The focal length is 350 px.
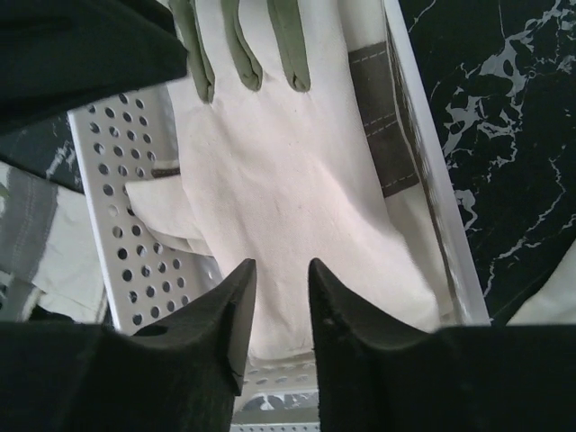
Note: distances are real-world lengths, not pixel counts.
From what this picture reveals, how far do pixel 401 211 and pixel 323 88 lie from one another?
0.083m

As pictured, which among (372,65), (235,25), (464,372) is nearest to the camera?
(464,372)

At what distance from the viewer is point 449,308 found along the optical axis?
20.5 cm

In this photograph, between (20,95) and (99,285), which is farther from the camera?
(99,285)

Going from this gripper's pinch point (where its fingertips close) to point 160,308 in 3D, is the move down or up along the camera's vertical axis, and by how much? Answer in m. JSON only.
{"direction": "down", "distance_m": 0.044}

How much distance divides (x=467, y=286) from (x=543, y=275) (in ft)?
0.318

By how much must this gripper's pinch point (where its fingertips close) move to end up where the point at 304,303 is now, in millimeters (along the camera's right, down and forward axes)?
(13, 34, 76)

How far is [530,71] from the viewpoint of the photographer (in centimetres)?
20.6

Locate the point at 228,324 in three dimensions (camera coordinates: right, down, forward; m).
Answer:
(-0.014, 0.024, 0.080)

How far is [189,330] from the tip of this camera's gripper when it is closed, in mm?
77

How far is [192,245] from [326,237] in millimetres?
102

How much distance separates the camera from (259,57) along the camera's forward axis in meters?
0.188

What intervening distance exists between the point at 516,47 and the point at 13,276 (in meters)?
0.489

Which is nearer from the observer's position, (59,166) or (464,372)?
(464,372)

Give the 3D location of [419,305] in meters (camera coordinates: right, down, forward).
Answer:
(0.075, 0.049, 0.200)

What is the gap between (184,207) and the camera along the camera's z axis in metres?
0.237

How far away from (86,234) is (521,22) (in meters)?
0.387

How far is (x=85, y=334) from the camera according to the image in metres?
0.033

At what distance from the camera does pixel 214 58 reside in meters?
0.203

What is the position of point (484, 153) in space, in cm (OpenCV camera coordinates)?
(12.1, -4.1, 21.6)

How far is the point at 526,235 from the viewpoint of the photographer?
0.210 metres

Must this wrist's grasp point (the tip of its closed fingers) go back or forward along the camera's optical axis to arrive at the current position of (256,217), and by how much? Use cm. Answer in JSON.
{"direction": "forward", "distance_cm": 7.3}

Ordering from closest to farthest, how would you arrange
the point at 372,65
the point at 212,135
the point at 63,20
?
the point at 63,20 < the point at 372,65 < the point at 212,135

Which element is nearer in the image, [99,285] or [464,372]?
[464,372]

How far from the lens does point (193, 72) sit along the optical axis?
216 mm

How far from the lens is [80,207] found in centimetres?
34.5

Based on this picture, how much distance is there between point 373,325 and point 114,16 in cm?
11.2
